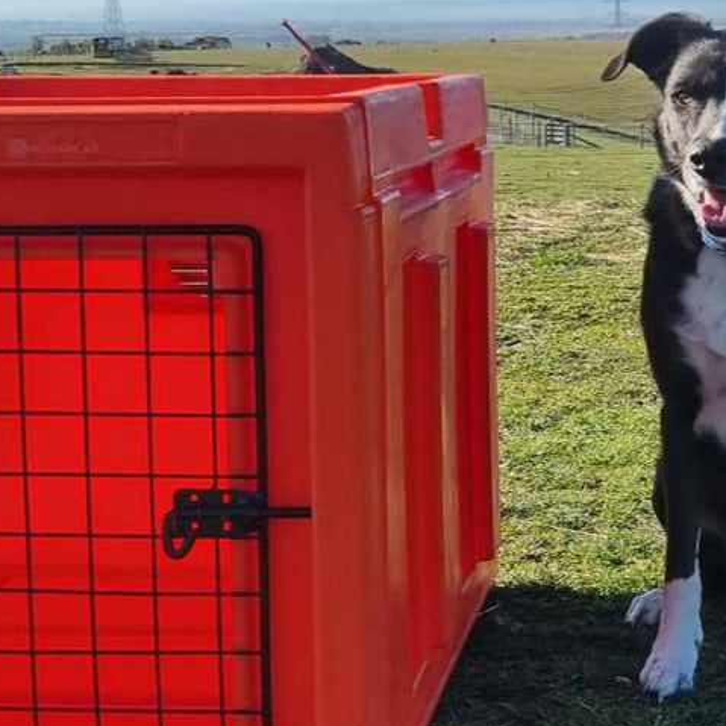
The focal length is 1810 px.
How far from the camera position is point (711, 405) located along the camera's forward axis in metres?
4.11

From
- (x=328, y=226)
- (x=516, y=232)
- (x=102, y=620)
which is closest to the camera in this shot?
(x=328, y=226)

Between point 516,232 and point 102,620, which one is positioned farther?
point 516,232

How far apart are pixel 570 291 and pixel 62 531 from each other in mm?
5244

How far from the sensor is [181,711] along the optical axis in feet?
10.6

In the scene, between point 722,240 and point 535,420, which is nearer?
point 722,240

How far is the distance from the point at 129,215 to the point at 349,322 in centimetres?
43

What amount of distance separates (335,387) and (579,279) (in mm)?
6122

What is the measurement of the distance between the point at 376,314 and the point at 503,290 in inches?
232

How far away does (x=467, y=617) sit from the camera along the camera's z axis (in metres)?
4.23

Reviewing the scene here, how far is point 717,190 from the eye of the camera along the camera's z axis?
12.7 ft

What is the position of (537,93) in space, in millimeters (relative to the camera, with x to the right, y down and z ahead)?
(6273, -9758, 66616)

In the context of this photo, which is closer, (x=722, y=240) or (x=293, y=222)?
(x=293, y=222)

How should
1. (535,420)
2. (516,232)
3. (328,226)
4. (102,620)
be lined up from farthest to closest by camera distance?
(516,232) → (535,420) → (102,620) → (328,226)

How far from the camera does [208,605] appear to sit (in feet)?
11.5

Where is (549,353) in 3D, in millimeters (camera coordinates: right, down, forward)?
(774, -36, 7629)

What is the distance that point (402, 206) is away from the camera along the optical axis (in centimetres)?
343

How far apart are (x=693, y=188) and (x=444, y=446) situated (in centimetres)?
76

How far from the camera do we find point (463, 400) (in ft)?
13.6

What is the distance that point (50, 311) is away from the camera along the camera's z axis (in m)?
3.79

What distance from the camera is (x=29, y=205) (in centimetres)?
311

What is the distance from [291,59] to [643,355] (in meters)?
2.65

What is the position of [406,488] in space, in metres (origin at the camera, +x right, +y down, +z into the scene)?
(0.08, 0.24, 3.50)
